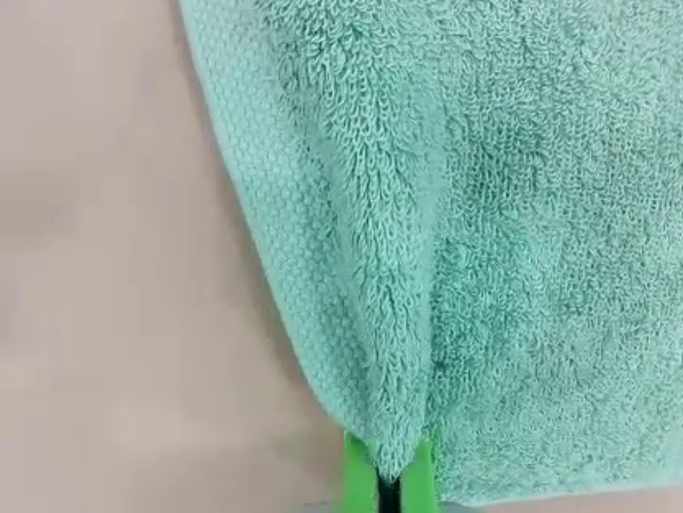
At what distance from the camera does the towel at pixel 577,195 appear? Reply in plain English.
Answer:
The camera is separated from the towel at pixel 577,195 by 12.4 centimetres.
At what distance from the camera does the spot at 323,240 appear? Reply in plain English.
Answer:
The camera is separated from the spot at 323,240 by 12.5 centimetres.
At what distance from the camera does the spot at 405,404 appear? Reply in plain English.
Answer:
The camera is separated from the spot at 405,404 by 12.6 centimetres.
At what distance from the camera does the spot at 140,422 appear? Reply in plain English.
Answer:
The camera is separated from the spot at 140,422 by 15.1 centimetres.
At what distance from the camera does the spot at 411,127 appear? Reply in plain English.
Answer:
The camera is separated from the spot at 411,127 by 11.8 centimetres.
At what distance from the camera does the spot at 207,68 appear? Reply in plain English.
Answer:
The camera is separated from the spot at 207,68 by 12.0 centimetres.
